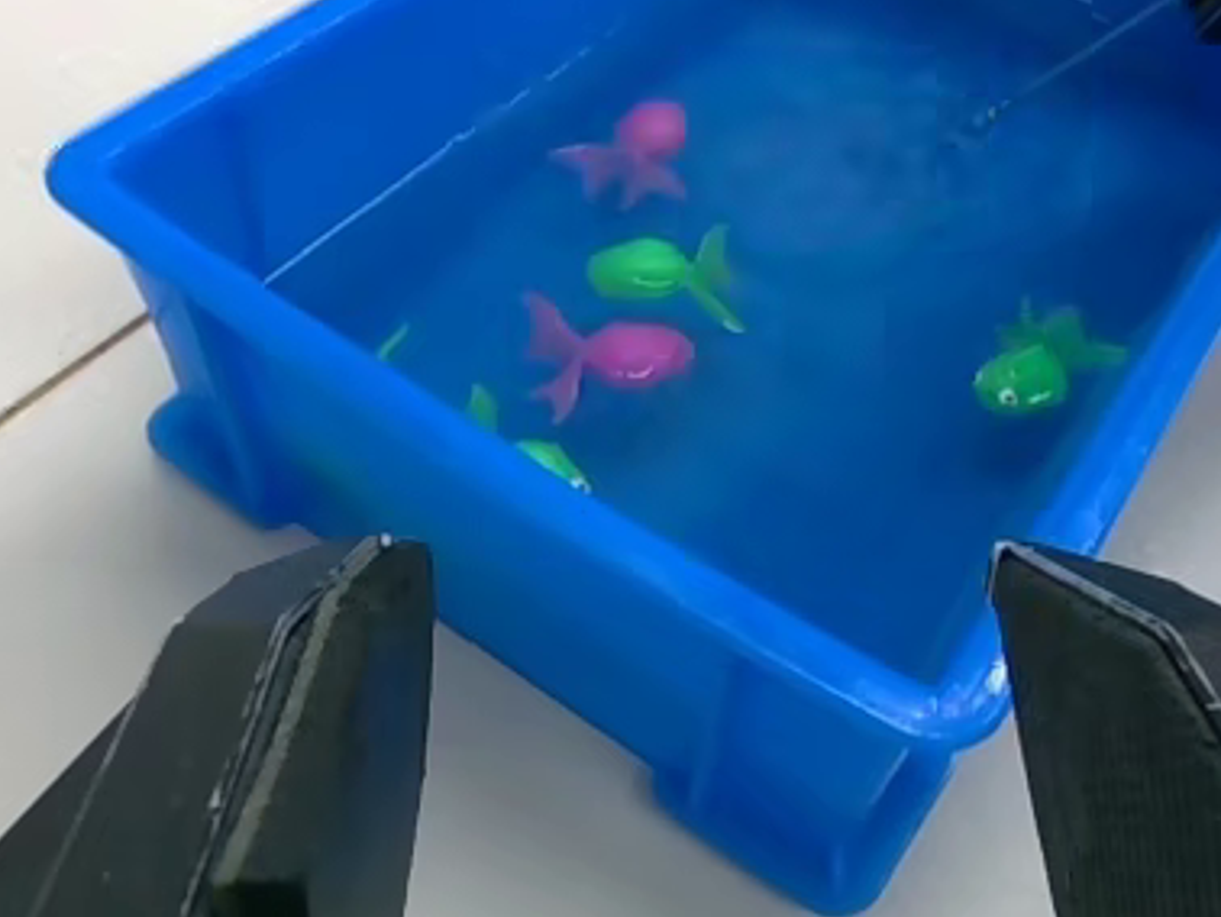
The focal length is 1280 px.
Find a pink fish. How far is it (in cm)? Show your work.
Pixel: (631, 356)
Opposite edges: (537, 358), (688, 343)
Size in pixels = √((688 - 537)² + (358 - 343)²) = 152 px
Actual size ≈ 3.5 cm
Distance from the camera = focal length · actual size / size in pixels = 1280 · 3.5 / 152 = 29.5 cm
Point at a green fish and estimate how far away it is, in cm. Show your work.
Pixel: (637, 269)
Opposite edges: (605, 296), (732, 278)
Size in pixels = √((732 - 605)² + (296 - 278)²) = 128 px
Actual size ≈ 3.3 cm
Distance from the camera = focal length · actual size / size in pixels = 1280 · 3.3 / 128 = 33.0 cm
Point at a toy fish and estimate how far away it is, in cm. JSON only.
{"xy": [1025, 379], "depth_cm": 29.6}
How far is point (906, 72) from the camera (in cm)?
38.3
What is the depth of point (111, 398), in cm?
29.5
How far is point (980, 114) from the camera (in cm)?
37.0
